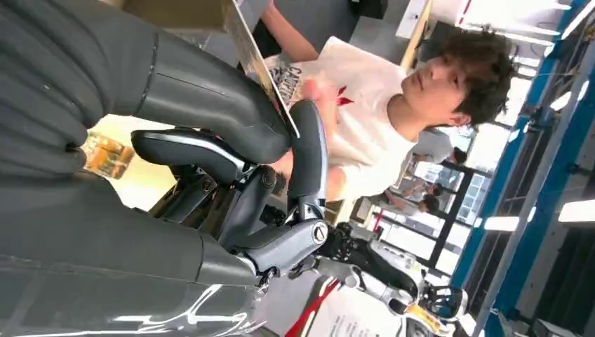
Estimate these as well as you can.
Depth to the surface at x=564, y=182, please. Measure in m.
The depth is 3.27 meters.
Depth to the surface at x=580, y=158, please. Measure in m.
The depth is 3.19 meters.
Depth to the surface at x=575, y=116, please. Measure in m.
The depth is 3.18 meters.
